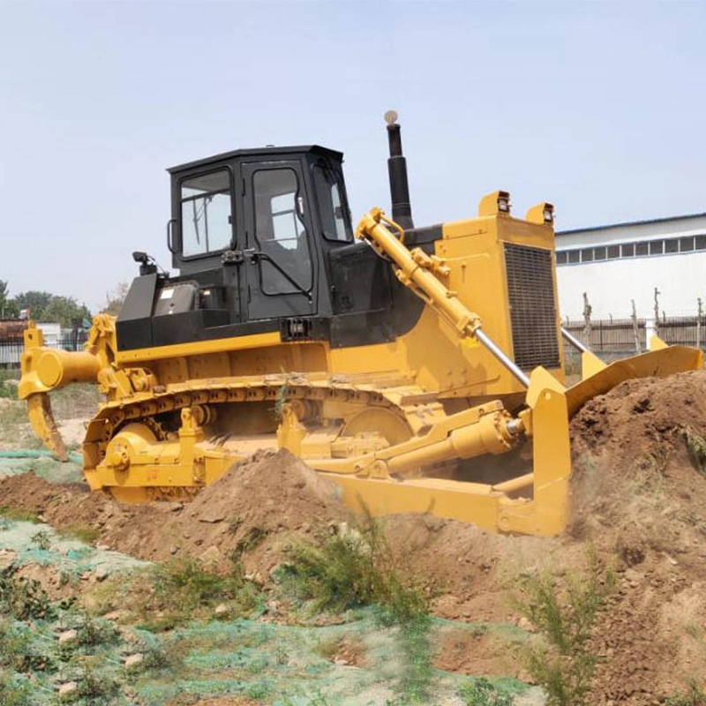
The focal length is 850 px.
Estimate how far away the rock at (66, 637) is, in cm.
448.4
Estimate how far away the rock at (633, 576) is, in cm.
454.7
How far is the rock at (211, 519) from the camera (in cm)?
640.2
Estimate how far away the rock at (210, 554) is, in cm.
600.0
